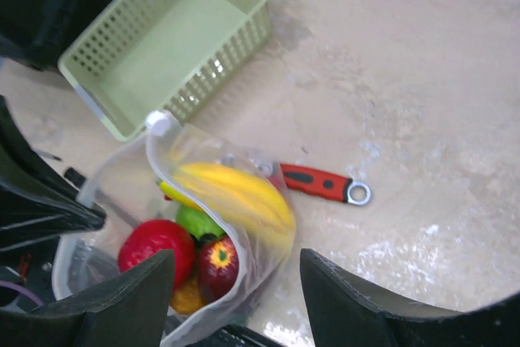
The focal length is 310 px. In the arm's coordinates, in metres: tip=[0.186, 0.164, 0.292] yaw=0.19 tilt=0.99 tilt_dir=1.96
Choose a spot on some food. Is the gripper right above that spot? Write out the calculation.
Food: at (217, 256)
Where the gripper would land: (284, 251)
Error right in the picture ~ -0.052 m
Error up in the picture ~ -0.004 m
Picture right, in the arm's axes = (cos(yaw), sin(yaw)) = (cos(0.19), sin(0.19)) = (0.982, 0.189)
Picture up, in the arm's axes = (-sin(yaw), cos(yaw)) = (-0.189, 0.982)
Move = error right * picture right + error up * picture up = -0.052 * (0.982, 0.189) + (-0.004) * (-0.189, 0.982) = (-0.050, -0.014) m
New position = tip + move = (0.186, 0.164) + (-0.050, -0.014) = (0.136, 0.150) m
Length of the move = sqrt((-0.050)**2 + (-0.014)**2) = 0.052 m
Lined up (within 0.02 m)? 0.052 >= 0.02, so no
